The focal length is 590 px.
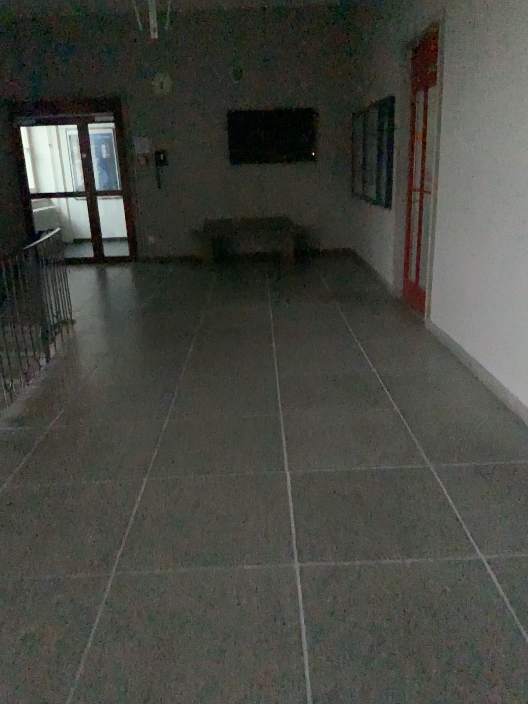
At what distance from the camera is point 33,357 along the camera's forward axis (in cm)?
417

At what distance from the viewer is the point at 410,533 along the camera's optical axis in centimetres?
233

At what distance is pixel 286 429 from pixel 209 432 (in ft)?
1.42

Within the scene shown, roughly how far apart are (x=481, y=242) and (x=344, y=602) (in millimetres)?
2639

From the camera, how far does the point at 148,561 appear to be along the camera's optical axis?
2246 mm

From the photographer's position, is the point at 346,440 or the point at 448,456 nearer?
the point at 448,456

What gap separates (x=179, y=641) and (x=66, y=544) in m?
0.74

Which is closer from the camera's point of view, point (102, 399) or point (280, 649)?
point (280, 649)

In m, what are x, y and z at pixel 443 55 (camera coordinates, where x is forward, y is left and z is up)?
(4.50, -1.38, 2.22)

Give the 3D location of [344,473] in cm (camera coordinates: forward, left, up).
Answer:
(280, -39, -61)

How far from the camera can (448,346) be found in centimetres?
445

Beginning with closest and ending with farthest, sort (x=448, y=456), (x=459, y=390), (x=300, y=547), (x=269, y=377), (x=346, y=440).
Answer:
(x=300, y=547)
(x=448, y=456)
(x=346, y=440)
(x=459, y=390)
(x=269, y=377)

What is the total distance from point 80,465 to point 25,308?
1.64m

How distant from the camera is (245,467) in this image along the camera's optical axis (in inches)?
114

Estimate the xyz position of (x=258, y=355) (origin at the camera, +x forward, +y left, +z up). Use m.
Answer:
(4.50, 0.03, -0.08)

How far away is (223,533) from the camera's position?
7.84 feet

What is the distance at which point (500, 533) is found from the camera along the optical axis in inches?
90.9

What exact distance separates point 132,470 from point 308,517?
95 centimetres

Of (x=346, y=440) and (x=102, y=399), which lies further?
(x=102, y=399)

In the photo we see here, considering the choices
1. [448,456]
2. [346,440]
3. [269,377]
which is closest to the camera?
[448,456]

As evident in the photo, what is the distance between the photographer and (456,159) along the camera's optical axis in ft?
13.9

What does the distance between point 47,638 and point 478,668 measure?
1339 mm

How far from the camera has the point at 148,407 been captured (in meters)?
3.66
